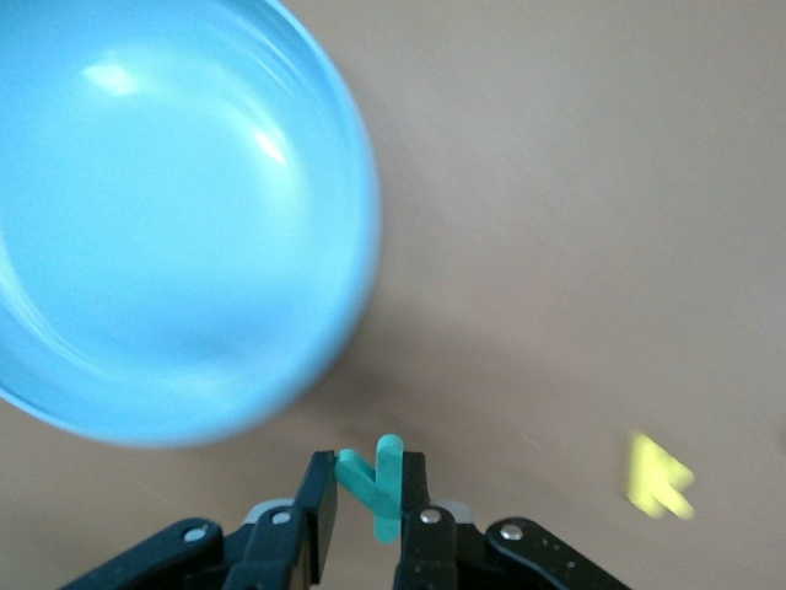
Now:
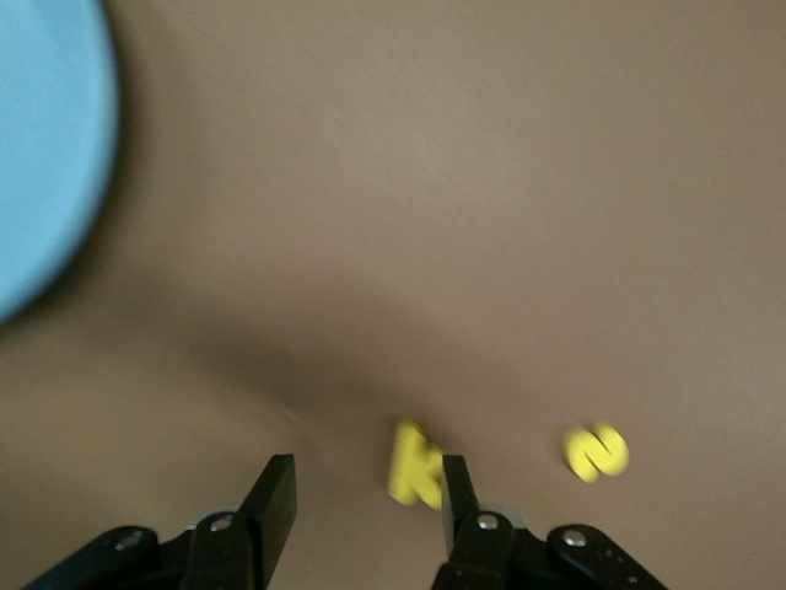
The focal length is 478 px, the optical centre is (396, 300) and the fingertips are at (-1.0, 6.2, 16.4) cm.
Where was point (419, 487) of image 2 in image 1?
[662, 496]
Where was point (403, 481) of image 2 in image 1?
[646, 491]
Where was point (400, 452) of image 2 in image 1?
[637, 464]
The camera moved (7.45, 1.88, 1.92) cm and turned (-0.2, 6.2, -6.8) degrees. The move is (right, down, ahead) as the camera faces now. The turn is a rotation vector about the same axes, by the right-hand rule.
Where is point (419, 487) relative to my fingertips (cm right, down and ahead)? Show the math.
Same point in image 1: (662, 496)
Lens distortion: small
Corrected for the turn = (662, 496) rotated by (0.2, -6.2, 6.8) degrees = (575, 510)
Disparity in x = 575 - 419 = 156 px
Pixels from centre = 575 - 396 = 179 px
Depth = (focal length * move right - pixels from centre * move ahead) / disparity = (478 * 7.45 - 179 * 1.92) / 156 = (3561.1 - 343.68) / 156 = 3217.42 / 156 = 20.6 cm
Right of the camera = (x - centre x) * depth / focal length = (419 - 396) * 20.6 / 478 = 1.0 cm
Down from the camera = (y - centre y) * depth / focal length = (487 - 300) * 20.6 / 478 = 8.1 cm
Offset = (right, down, depth) - fingertips = (1.0, 8.1, 20.6) - (-1.0, 6.2, 16.4) = (2.0, 1.9, 4.2) cm
Between the fingers? no
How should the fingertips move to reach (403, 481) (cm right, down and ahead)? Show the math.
Same point in image 1: (646, 491)
Lens distortion: small
Corrected for the turn = (646, 491) rotated by (0.2, -6.2, 6.8) degrees = (561, 504)
Disparity in x = 561 - 403 = 158 px
Pixels from centre = 561 - 396 = 165 px
Depth = (focal length * move right - pixels from centre * move ahead) / disparity = (478 * 7.45 - 165 * 1.92) / 158 = (3561.1 - 316.8) / 158 = 3244.3 / 158 = 20.5 cm
Right of the camera = (x - centre x) * depth / focal length = (403 - 396) * 20.5 / 478 = 0.3 cm
Down from the camera = (y - centre y) * depth / focal length = (481 - 300) * 20.5 / 478 = 7.8 cm
Offset = (right, down, depth) - fingertips = (0.3, 7.8, 20.5) - (-1.0, 6.2, 16.4) = (1.3, 1.6, 4.1) cm
Between the fingers? no
